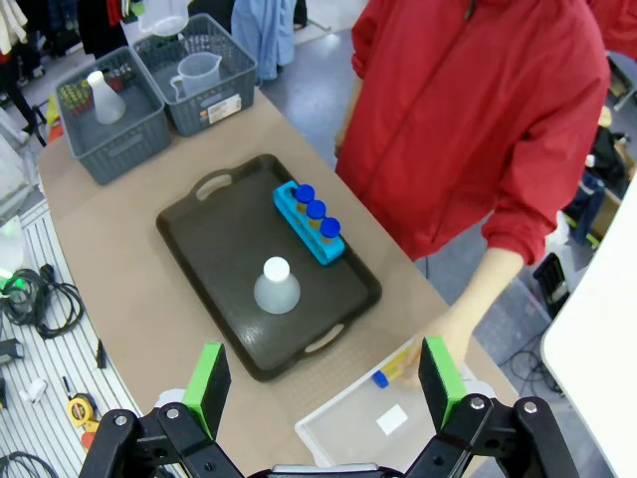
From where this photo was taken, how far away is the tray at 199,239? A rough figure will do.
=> about 27 inches
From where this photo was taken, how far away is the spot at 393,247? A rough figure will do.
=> about 28 inches
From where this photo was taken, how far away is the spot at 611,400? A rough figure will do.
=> about 25 inches
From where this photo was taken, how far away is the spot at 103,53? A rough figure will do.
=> about 59 inches
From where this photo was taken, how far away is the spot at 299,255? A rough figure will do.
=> about 27 inches
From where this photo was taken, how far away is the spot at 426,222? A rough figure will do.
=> about 27 inches
